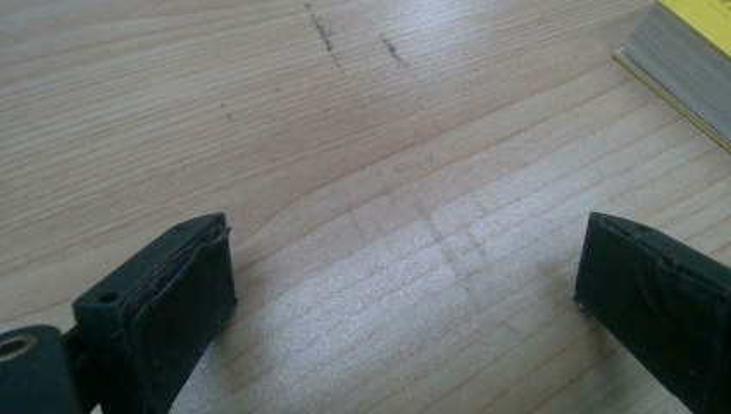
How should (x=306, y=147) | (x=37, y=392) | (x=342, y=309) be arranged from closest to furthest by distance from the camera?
(x=37, y=392), (x=342, y=309), (x=306, y=147)

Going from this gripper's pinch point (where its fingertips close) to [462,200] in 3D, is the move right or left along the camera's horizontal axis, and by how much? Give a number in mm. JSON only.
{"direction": "right", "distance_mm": 18}

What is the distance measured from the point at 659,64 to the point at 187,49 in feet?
0.544

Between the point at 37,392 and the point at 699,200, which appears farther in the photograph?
the point at 699,200

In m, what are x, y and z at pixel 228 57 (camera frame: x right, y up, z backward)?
(-0.050, 0.055, -0.137)

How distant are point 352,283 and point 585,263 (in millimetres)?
56

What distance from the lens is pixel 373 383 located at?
0.089 metres

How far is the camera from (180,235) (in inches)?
2.90

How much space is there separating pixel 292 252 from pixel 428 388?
0.161 ft

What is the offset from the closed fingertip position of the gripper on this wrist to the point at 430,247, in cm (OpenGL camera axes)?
(0.8, -0.5, 0.9)

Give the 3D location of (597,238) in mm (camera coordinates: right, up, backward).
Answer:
(50, -7, -80)

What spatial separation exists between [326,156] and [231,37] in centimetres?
6.7

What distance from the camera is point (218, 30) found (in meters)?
0.144

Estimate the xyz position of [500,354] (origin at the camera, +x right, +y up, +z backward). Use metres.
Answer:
(0.034, -0.037, -0.091)

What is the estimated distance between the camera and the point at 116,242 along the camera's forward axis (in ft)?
0.345

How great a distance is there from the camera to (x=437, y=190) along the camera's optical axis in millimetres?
112

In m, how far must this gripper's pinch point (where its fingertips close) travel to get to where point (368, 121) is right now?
0.038

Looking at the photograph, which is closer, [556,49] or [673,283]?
[673,283]

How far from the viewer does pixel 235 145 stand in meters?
0.119

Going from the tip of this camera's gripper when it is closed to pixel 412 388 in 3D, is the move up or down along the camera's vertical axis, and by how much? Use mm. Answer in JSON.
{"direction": "down", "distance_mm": 37}

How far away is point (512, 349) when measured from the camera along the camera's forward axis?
0.092m

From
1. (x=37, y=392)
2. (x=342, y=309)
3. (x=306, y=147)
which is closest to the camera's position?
(x=37, y=392)

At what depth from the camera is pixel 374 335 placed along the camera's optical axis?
9.4cm

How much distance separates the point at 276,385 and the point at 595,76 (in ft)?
0.471

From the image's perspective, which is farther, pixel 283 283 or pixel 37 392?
pixel 283 283

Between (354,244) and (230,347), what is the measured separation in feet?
0.135

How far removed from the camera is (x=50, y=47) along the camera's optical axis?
14.0 centimetres
